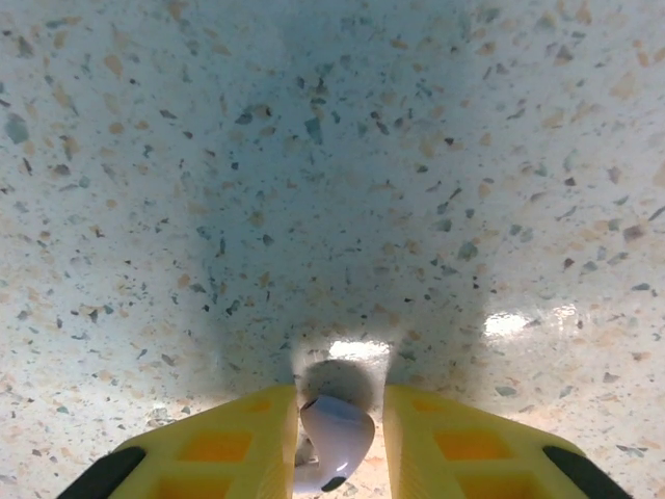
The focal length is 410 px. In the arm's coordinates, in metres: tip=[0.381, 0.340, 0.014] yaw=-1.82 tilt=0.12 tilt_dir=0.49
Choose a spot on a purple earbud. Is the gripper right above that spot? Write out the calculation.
Purple earbud: at (338, 426)
Where the gripper would land: (340, 404)
Gap right in the image ~ 0.001 m
Gap up in the image ~ 0.001 m
Image right, in the arm's axes = (cos(yaw), sin(yaw)) = (cos(-1.82), sin(-1.82)) = (-0.247, -0.969)
Image up, in the arm's axes = (-sin(yaw), cos(yaw)) = (0.969, -0.247)
Move = gap right * image right + gap up * image up = 0.001 * (-0.247, -0.969) + 0.001 * (0.969, -0.247) = (0.001, -0.001) m
Target = tip + move = (0.381, 0.340) + (0.001, -0.001) = (0.382, 0.339) m
Distance to move = sqrt(0.001**2 + (-0.001)**2) = 0.001 m
Lined up (within 0.02 m)? 0.001 < 0.02, so yes
